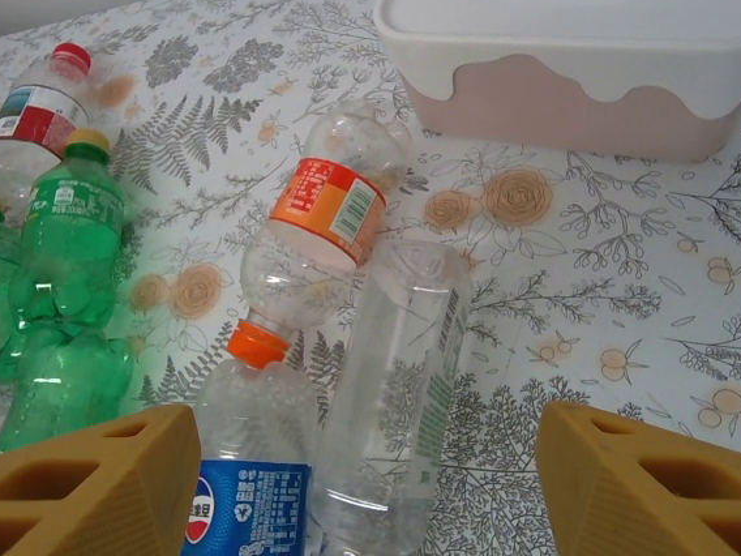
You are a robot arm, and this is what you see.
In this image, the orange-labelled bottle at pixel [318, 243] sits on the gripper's left.
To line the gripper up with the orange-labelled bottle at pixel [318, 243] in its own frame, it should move 0.025 m to the left and 0.047 m down.
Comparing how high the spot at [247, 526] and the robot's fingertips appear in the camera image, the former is lower.
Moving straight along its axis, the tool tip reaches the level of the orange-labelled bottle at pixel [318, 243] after 0.171 m.
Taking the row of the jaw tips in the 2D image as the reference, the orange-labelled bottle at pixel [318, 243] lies above it.
